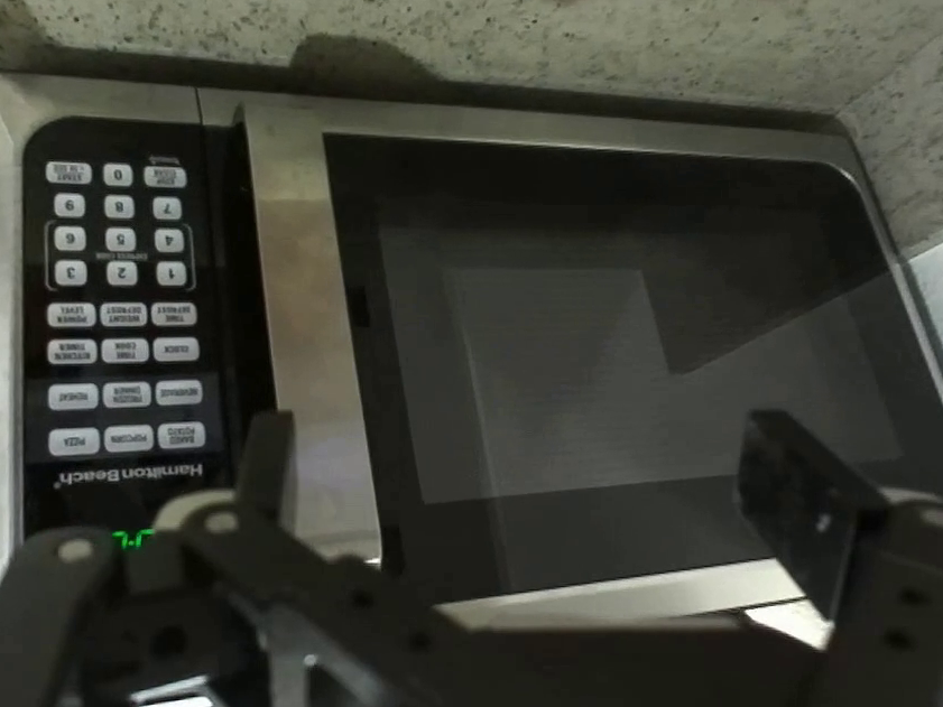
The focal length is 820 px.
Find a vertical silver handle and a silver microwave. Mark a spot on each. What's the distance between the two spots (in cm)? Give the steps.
Vertical silver handle: at (331, 521), depth ≈ 27.3 cm
Silver microwave: at (520, 291), depth ≈ 37.6 cm
Gap in the image plane ≈ 11.8 cm
Depth gap = 37.6 − 27.3 = 10.3 cm
Distance = √(gap in the image plane² + depth gap²) = √(11.8² + 10.3²) = 15.7 cm
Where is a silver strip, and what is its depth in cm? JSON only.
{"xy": [27, 101], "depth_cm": 34.1}
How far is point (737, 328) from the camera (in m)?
0.410
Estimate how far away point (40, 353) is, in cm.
30.4
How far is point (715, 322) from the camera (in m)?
0.408
